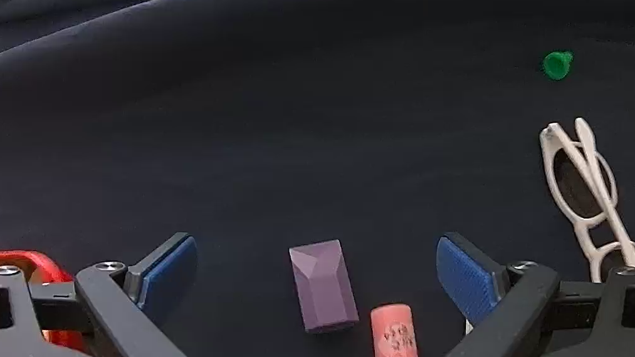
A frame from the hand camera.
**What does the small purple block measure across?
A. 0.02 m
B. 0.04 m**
A

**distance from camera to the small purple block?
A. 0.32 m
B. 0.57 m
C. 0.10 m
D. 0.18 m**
D

